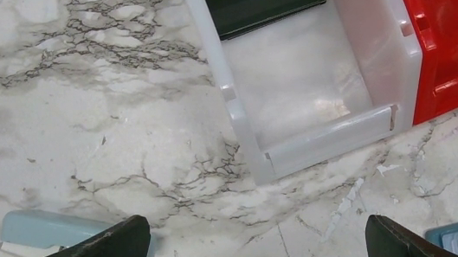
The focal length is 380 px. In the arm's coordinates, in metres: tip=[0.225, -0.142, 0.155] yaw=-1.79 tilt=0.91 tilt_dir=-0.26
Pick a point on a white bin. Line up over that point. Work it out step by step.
White bin: at (315, 74)
Going straight down, the gripper lands at: (254, 207)
Error right in the picture ≈ 0.047 m
Error up in the picture ≈ 0.104 m
Picture right, in the arm's axes = (cos(yaw), sin(yaw)) = (cos(-1.79), sin(-1.79)) = (-0.217, -0.976)
Picture up, in the arm's axes = (-sin(yaw), cos(yaw)) = (0.976, -0.217)
Move = error right × picture right + error up × picture up = 0.047 × (-0.217, -0.976) + 0.104 × (0.976, -0.217) = (0.091, -0.068) m
Goal = tip + move = (0.225, -0.142) + (0.091, -0.068) = (0.316, -0.210) m
Distance to move = √(0.091² + (-0.068)²) = 0.114 m
Already lined up (within 0.02 m)? 0.114 ≥ 0.02, so no
